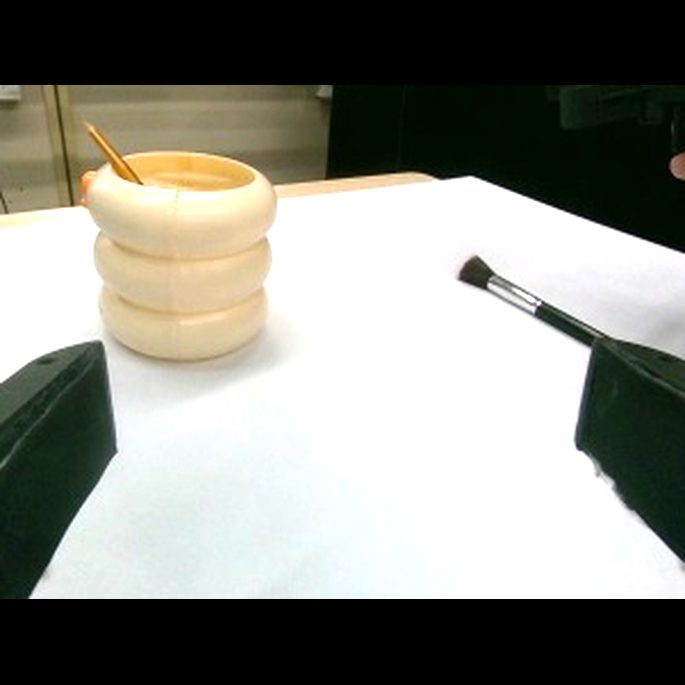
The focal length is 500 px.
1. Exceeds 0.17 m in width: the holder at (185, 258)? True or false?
false
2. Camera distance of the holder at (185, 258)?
0.249 m
